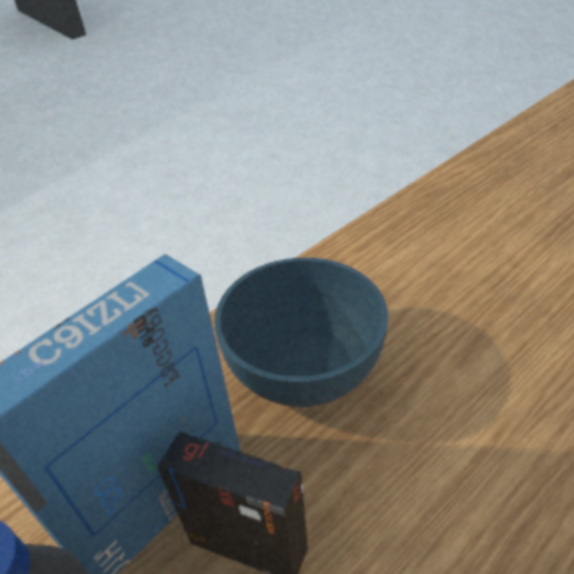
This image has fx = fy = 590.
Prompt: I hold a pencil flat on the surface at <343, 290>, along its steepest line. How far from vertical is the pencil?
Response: 11 deg

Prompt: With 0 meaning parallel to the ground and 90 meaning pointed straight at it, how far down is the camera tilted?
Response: 43 deg

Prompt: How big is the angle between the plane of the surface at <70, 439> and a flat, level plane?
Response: 90 deg

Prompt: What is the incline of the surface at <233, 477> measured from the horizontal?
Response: 0 deg

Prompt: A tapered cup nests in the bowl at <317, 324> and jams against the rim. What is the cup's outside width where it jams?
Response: 110 mm

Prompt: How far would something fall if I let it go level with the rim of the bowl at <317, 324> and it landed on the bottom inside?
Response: 53 mm

